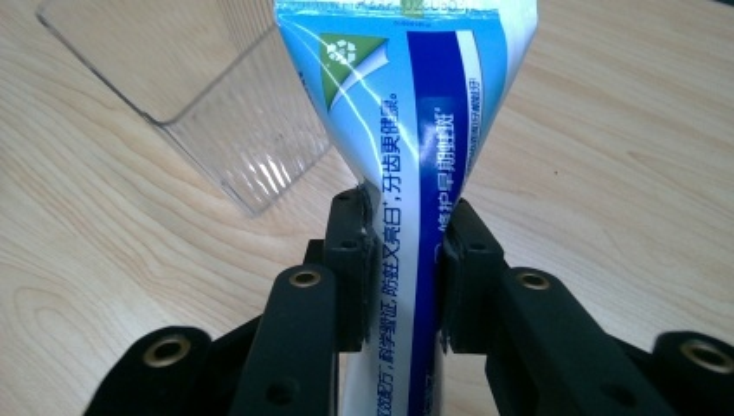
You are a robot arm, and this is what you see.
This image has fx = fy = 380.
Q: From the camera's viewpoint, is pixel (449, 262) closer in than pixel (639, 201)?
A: yes
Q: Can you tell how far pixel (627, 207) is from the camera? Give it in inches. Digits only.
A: 9
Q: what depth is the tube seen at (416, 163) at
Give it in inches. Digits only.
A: 3
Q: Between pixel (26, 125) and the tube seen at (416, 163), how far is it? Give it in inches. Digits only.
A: 13
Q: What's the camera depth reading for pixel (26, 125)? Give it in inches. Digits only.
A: 11
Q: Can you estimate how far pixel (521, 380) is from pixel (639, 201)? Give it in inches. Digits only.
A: 9
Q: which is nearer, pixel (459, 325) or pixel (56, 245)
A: pixel (459, 325)
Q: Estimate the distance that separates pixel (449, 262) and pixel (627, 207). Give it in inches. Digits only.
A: 8
